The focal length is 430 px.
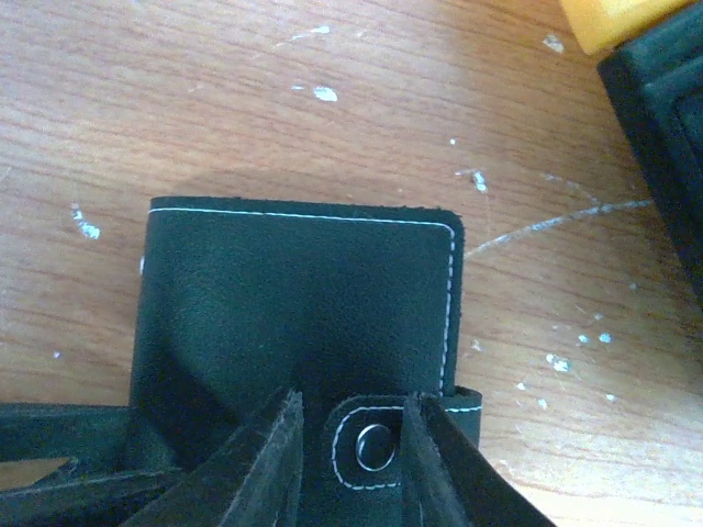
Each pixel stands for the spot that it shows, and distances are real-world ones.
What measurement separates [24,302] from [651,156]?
156 millimetres

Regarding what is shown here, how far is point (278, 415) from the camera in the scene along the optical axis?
0.08 m

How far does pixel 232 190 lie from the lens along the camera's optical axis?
116 mm

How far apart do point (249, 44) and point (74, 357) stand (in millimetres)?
96

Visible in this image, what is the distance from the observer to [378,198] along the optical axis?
119 mm

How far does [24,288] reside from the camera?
4.37 inches

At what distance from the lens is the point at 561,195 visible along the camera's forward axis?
12.2 centimetres

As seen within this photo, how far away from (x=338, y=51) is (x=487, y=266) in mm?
73

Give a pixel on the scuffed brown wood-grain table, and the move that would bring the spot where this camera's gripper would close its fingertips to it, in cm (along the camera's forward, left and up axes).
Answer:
(331,110), offset (2.3, 0.7, 7.4)

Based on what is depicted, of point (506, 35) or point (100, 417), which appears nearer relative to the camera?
point (100, 417)

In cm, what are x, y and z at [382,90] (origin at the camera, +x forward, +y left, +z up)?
(12.0, -0.9, 4.8)

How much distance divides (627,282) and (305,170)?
3.83 inches

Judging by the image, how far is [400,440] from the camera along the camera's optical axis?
0.317 ft

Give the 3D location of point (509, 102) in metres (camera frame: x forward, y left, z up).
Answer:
(0.122, -0.045, 0.045)

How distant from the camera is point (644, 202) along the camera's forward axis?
0.407 feet

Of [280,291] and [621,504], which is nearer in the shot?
[280,291]

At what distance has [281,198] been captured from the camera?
117 millimetres
